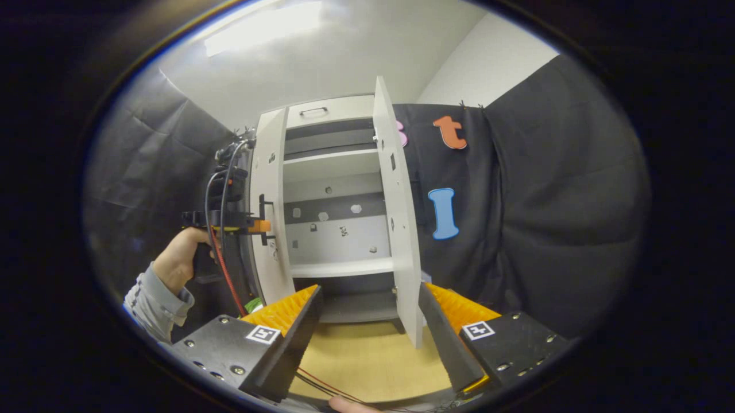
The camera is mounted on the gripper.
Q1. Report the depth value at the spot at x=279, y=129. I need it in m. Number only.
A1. 0.382

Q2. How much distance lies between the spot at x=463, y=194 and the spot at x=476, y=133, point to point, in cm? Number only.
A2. 47.1

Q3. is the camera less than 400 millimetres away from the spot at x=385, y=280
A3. No.

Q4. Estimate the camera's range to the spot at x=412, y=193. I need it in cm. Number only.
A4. 94.3

